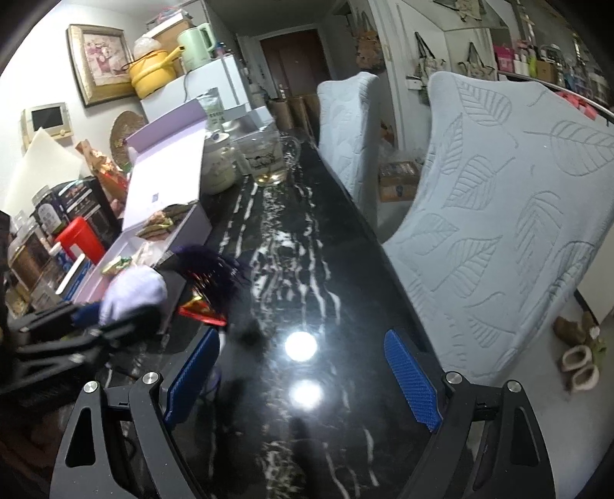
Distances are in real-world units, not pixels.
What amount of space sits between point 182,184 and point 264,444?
0.419 metres

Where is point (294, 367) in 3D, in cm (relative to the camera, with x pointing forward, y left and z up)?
(18.2, 0.6, -8.7)

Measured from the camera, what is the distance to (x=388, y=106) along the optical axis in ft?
5.403

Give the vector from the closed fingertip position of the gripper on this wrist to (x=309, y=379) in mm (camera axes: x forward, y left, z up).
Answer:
(42, -4, -57)

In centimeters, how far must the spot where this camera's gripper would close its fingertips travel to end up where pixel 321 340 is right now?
7.5

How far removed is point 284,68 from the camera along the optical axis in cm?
273.9

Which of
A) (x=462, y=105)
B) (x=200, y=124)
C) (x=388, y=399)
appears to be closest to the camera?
(x=388, y=399)

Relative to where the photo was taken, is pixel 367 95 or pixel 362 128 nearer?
pixel 367 95

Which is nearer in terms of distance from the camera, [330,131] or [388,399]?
[388,399]

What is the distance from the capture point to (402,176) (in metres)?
1.484

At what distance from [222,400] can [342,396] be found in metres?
0.101

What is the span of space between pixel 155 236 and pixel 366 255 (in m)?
0.309

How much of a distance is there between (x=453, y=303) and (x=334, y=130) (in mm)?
650

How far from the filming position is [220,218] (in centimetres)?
42.4

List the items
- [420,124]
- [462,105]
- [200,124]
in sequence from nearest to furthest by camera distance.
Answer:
[462,105], [200,124], [420,124]

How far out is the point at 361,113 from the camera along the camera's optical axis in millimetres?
502

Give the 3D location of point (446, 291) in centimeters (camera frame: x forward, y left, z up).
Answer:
(37.6, -26.6, -5.5)

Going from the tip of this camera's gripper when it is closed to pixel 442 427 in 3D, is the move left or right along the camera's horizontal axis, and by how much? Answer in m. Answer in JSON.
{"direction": "right", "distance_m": 0.041}

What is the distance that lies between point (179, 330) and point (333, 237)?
22.0cm

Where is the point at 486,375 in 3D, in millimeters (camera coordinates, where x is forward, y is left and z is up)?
(271, -306, -188)

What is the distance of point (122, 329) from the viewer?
10.5 cm

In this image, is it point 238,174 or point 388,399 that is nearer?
point 388,399

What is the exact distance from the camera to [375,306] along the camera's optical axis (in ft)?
0.677

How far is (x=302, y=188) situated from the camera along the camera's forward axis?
1.403 feet

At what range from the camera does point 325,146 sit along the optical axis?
31.47 inches

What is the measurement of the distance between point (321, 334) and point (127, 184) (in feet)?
2.040

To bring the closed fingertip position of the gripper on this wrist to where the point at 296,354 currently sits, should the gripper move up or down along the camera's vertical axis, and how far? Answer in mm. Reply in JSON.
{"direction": "down", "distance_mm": 42}
